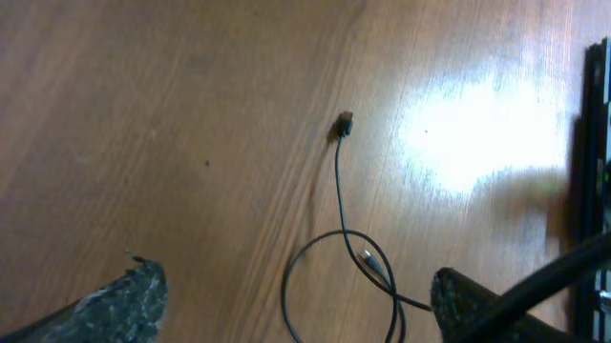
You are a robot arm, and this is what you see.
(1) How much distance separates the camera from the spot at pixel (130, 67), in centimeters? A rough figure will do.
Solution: About 32 cm from the camera.
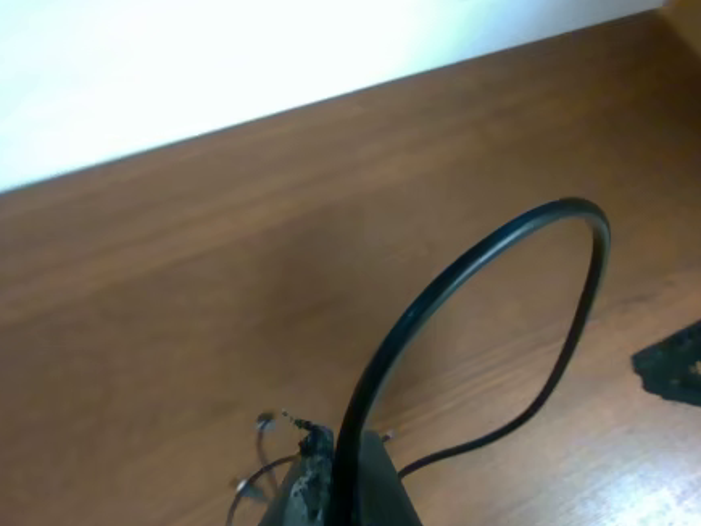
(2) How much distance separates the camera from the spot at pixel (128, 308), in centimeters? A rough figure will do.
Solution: About 53 cm from the camera.
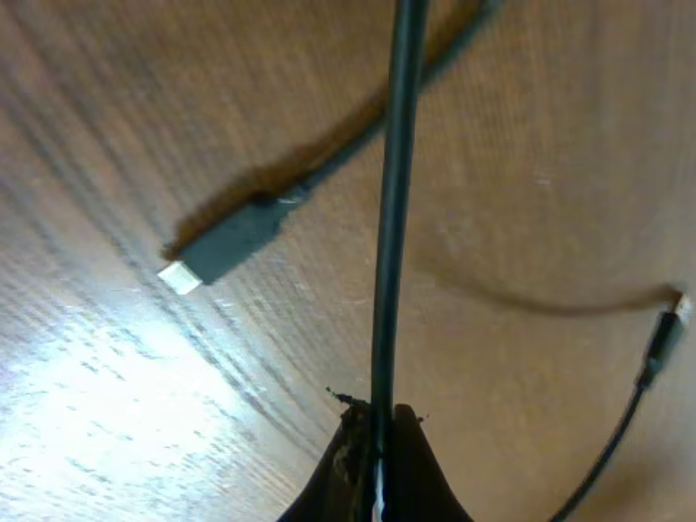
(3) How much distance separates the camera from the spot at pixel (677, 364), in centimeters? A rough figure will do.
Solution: About 25 cm from the camera.
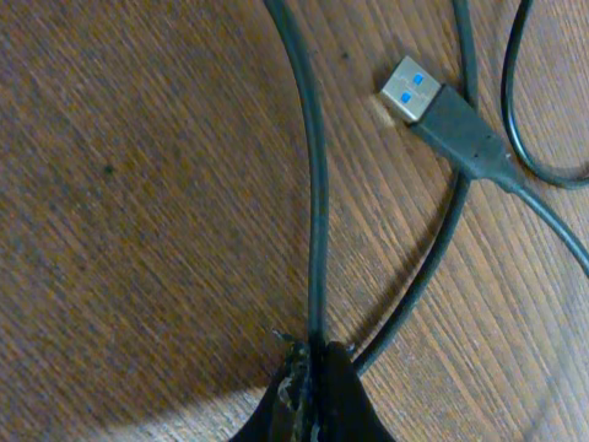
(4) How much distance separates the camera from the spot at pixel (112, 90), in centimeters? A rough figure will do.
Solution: About 8 cm from the camera.
